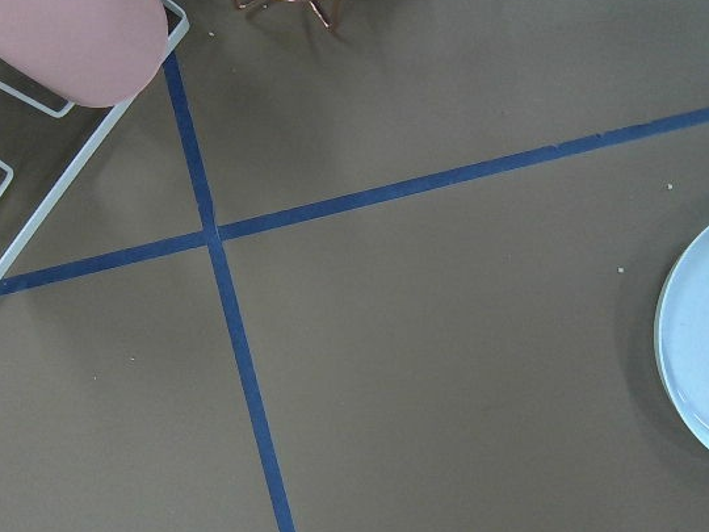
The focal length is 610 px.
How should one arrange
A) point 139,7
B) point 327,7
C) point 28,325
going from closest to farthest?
point 139,7
point 28,325
point 327,7

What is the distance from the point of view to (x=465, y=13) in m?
0.412

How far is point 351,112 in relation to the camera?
401mm

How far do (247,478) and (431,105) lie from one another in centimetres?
26.9

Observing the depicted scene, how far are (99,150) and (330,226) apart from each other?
154mm

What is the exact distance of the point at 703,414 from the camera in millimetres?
408

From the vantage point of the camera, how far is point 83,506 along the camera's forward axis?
0.371m

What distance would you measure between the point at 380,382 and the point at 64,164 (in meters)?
0.243

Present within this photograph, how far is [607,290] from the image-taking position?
16.25 inches

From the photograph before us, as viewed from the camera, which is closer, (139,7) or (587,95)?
(139,7)

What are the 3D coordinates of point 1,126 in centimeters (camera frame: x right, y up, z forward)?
(-22.1, 8.7, 37.7)

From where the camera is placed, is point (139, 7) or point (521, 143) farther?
point (521, 143)

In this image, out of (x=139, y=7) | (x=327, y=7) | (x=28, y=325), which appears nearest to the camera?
(x=139, y=7)

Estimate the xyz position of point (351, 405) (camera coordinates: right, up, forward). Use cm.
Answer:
(-0.2, -9.0, 39.1)

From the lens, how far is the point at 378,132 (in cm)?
40.2

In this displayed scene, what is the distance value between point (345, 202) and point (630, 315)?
8.06 inches

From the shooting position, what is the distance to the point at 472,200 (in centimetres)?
40.6

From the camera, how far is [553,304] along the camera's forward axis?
1.340 ft

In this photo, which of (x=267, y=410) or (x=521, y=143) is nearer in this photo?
(x=267, y=410)

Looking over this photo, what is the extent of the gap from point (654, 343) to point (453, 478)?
0.161 metres

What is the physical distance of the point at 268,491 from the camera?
383 mm

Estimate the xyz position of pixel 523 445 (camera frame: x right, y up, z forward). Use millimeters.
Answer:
(110, -118, 401)

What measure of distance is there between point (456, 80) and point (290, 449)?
0.866ft
